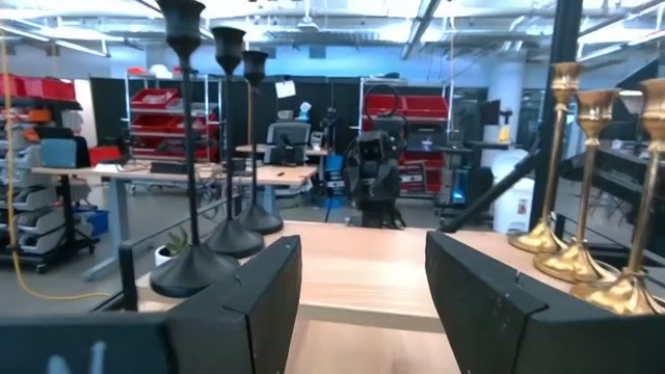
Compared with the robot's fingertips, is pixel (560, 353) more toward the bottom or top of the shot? Bottom
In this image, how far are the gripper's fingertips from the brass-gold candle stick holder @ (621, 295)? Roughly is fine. ~23 cm
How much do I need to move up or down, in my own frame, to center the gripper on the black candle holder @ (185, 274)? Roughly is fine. Down: 9 cm
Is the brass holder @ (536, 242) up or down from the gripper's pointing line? Down
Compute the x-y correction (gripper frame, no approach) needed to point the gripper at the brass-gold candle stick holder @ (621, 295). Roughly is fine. Right: 19 cm, down: 9 cm
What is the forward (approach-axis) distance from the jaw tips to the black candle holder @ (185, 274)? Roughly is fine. ~11 cm
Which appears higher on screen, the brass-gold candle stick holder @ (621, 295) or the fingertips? The fingertips
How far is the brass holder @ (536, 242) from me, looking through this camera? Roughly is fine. ~35 cm
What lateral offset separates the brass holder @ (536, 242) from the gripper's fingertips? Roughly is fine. Right: 20 cm
